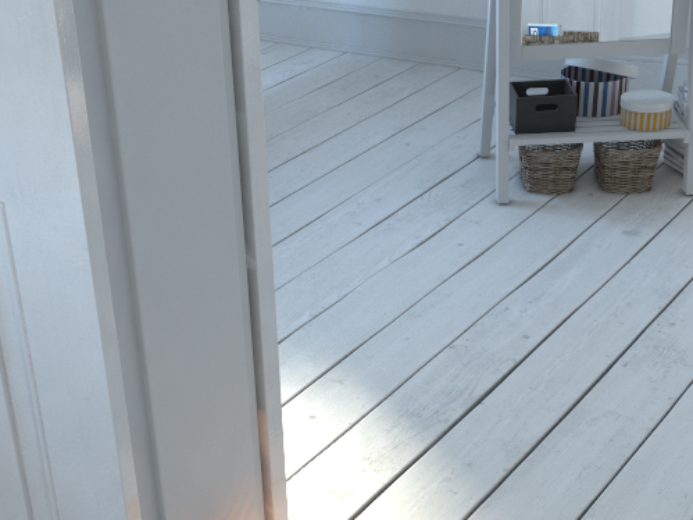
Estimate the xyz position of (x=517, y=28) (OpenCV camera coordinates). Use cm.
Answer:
(46, -62, 345)

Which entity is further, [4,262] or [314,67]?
[314,67]

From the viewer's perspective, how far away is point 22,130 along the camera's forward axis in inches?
58.1

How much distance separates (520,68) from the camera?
4.59m

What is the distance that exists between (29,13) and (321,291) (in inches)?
66.7

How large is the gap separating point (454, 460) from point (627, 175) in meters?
1.43

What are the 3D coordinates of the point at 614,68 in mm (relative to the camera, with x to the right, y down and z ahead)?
(748, -530, 3566)

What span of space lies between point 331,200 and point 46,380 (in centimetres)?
199

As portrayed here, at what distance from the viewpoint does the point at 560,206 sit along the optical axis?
137 inches

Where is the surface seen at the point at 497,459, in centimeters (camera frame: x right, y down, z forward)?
(29, 38, 235)

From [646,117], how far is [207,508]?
2.05 m

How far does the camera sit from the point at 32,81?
1.44m

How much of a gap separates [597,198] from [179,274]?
6.78 ft

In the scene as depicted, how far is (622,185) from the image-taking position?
353 cm

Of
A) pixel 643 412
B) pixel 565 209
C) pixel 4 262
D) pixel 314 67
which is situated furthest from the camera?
pixel 314 67

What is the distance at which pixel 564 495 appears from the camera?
2.24 meters

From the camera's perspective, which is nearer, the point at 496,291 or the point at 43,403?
the point at 43,403

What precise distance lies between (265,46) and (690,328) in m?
2.73

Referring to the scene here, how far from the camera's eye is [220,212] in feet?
5.66

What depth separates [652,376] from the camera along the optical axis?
263cm

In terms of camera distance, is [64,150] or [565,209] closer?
[64,150]

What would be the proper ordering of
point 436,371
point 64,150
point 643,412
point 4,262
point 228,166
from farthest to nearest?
point 436,371 > point 643,412 > point 228,166 > point 4,262 > point 64,150

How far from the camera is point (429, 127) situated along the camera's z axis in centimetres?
411
